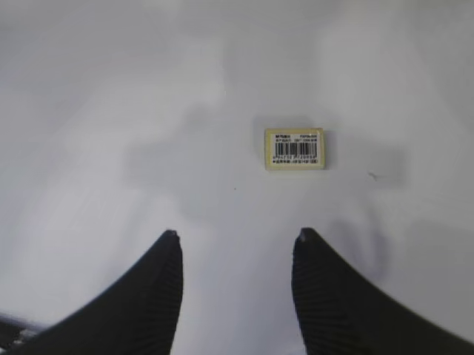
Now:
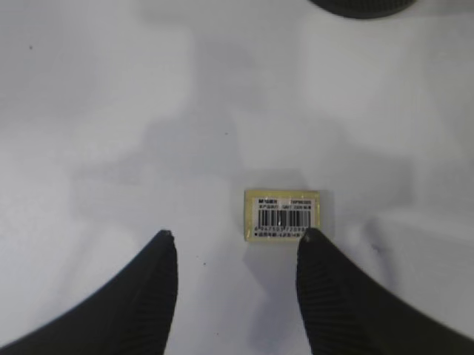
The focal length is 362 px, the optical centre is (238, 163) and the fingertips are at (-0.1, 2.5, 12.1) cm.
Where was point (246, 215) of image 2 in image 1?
[266, 147]
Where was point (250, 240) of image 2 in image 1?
[269, 166]
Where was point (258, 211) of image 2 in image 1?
[275, 143]
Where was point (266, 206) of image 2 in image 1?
[282, 140]
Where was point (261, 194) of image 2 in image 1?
[277, 131]
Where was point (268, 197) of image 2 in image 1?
[283, 133]
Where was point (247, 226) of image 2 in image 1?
[267, 156]
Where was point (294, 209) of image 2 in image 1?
[303, 142]
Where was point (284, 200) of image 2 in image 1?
[295, 135]
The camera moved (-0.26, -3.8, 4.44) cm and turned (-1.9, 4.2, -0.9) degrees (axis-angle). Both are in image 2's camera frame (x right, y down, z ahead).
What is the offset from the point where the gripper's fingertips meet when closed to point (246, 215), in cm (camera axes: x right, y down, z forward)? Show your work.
In image 1: (266, 147)
Lens distortion: small
Without the rotation = (266, 147) rotated by (1.9, -4.2, 0.9) degrees = (240, 135)
Parallax in y = 135 - 215 = -80 px
Pixels from centre = 135 - 163 = -28 px
Depth = (focal length * move down - pixels from centre * move ahead) / parallax = (362 * (-3.8) - (-28) * 4.44) / (-80) = (-1375.6 - (-124.32)) / (-80) = -1251.28 / (-80) = 15.6 cm
Right of the camera = (x - centre x) * depth / focal length = (246 - 238) * 15.6 / 362 = 0.3 cm
Down from the camera = (y - centre y) * depth / focal length = (215 - 163) * 15.6 / 362 = 2.2 cm
From the fingertips = (right, down, depth) - fingertips = (0.3, 2.2, 15.6) - (-0.1, 2.5, 12.1) = (0.4, -0.3, 3.5) cm
Between the fingers? no
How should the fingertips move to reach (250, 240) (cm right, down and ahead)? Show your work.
In image 1: (269, 166)
Lens distortion: small
Without the rotation = (269, 166) rotated by (1.9, -4.2, 0.9) degrees = (242, 154)
Parallax in y = 154 - 240 = -86 px
Pixels from centre = 154 - 163 = -9 px
Depth = (focal length * move down - pixels from centre * move ahead) / parallax = (362 * (-3.8) - (-9) * 4.44) / (-86) = (-1375.6 - (-39.96)) / (-86) = -1335.64 / (-86) = 15.5 cm
Right of the camera = (x - centre x) * depth / focal length = (250 - 238) * 15.5 / 362 = 0.5 cm
Down from the camera = (y - centre y) * depth / focal length = (240 - 163) * 15.5 / 362 = 3.3 cm
From the fingertips = (right, down, depth) - fingertips = (0.5, 3.3, 15.5) - (-0.1, 2.5, 12.1) = (0.6, 0.8, 3.4) cm
Between the fingers? no
